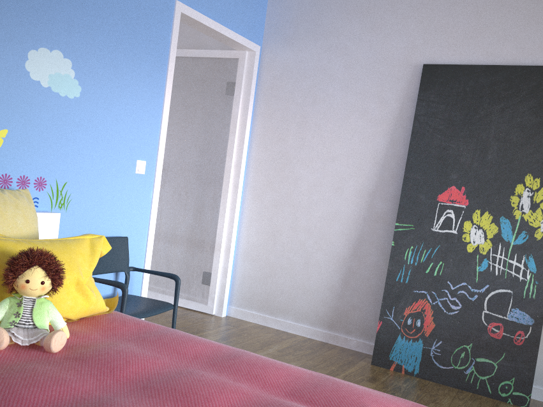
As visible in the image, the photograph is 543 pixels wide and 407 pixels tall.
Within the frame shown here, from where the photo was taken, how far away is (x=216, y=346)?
212 cm

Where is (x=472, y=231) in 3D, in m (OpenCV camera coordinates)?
(1.25, 0.17, 3.50)

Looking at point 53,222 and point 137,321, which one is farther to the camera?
point 53,222

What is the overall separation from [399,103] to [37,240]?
262cm

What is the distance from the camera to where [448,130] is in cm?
365

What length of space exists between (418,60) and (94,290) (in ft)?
8.76

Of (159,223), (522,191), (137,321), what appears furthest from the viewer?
(159,223)

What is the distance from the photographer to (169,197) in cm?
464

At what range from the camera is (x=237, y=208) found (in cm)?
440

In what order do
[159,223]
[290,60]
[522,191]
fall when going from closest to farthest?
[522,191] → [290,60] → [159,223]

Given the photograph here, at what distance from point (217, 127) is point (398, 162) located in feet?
4.78

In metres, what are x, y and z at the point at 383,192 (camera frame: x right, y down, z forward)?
(0.77, -0.08, 3.92)

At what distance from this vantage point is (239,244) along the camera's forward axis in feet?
14.7

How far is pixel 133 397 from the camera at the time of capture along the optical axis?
1.54m

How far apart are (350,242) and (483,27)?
1.66m

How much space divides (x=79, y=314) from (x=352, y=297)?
2290 millimetres

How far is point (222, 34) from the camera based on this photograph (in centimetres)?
395

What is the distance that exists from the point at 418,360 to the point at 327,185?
53.8 inches

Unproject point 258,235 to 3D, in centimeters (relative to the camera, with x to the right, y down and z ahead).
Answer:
(-10, 25, 439)

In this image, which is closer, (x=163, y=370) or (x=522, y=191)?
(x=163, y=370)

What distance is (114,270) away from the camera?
321 cm

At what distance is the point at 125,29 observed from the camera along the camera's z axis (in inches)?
125

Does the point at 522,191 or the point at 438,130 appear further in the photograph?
the point at 438,130
